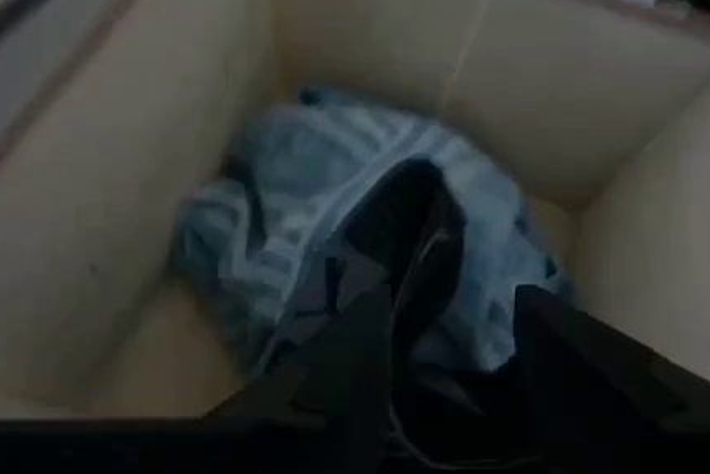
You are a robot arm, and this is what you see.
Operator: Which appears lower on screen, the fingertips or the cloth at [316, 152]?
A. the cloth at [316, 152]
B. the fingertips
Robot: B
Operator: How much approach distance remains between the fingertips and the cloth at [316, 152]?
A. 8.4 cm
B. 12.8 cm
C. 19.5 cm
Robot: C
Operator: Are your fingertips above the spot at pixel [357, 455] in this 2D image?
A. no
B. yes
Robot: B
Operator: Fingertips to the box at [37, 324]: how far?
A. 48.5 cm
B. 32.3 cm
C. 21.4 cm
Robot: C
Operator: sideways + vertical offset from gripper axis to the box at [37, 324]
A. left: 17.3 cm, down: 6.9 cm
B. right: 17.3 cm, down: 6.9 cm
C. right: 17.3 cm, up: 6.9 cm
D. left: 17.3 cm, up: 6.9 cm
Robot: A
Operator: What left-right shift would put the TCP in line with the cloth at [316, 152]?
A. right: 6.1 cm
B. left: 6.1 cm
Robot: B
